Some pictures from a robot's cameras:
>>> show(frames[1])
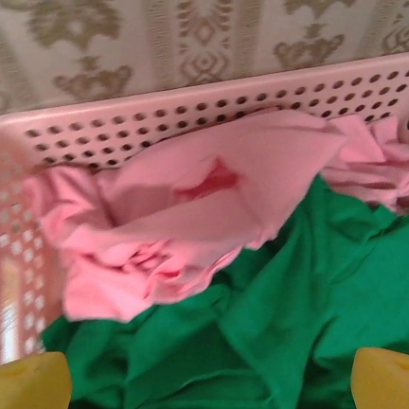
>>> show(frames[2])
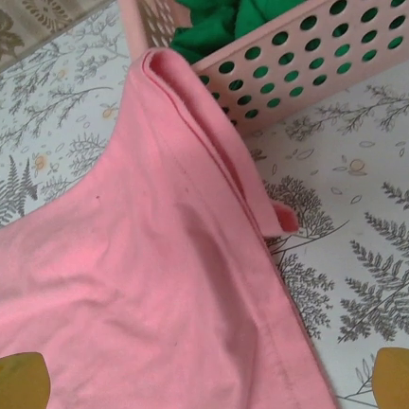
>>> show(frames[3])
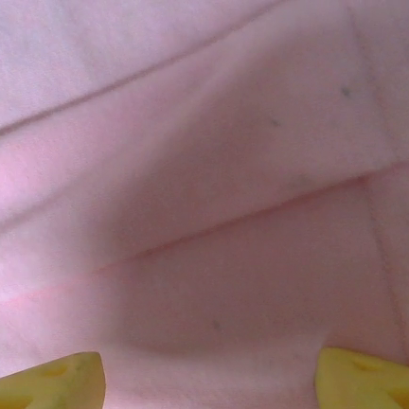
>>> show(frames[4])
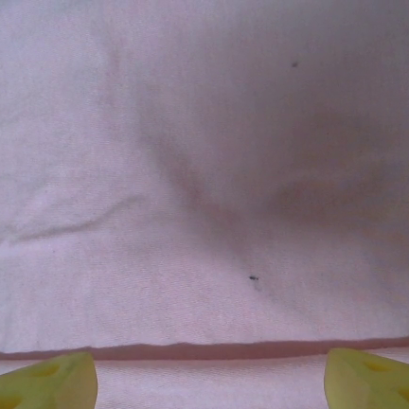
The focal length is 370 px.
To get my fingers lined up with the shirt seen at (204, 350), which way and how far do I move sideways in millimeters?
2 mm to the left
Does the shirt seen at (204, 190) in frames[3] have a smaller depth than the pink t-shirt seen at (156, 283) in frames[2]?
yes
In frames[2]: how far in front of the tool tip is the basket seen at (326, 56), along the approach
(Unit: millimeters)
151 mm
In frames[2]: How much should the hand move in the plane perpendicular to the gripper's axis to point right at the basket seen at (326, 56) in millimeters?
66 mm to the right / 71 mm up
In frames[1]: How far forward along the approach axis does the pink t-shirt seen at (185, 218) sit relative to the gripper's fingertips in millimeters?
128 mm
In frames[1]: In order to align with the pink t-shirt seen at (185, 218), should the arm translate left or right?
left
